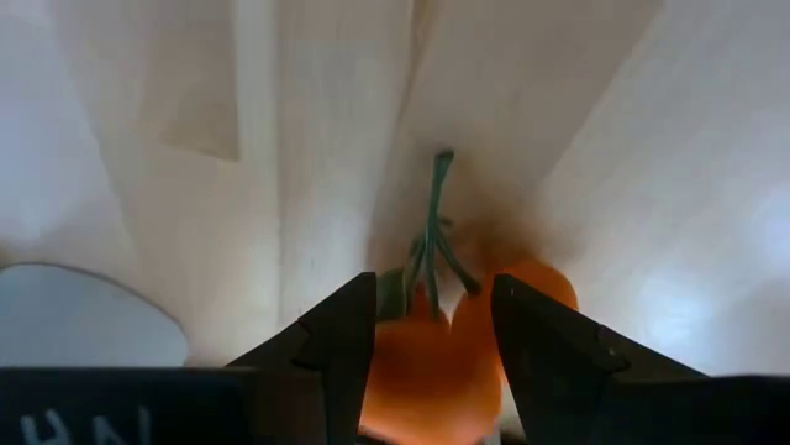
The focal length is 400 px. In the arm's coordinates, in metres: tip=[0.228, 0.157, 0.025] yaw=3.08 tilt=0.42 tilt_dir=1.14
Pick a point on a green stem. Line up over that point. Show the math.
Green stem: pixel (431, 229)
Spot straight below the gripper: (445, 210)
Gap right in the picture ≈ -0.004 m
Gap up in the picture ≈ -0.007 m
Picture right, in the arm's axes = (cos(yaw), sin(yaw)) = (cos(3.08), sin(3.08)) = (-0.998, 0.062)
Picture up, in the arm's axes = (-sin(yaw), cos(yaw)) = (-0.062, -0.998)
Move = gap right × picture right + gap up × picture up = -0.004 × (-0.998, 0.062) + (-0.007) × (-0.062, -0.998) = (0.004, 0.007) m
Target = tip + move = (0.228, 0.157) + (0.004, 0.007) = (0.232, 0.164) m
Distance to move = √(0.004² + 0.007²) = 0.008 m
Lined up before moving (within 0.02 m)? 0.008 < 0.02, so yes
